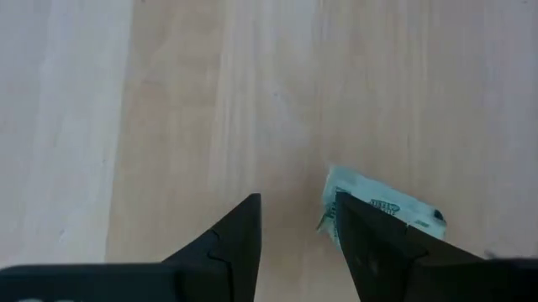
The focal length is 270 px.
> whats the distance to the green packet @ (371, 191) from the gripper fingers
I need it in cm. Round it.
It measures 3 cm.
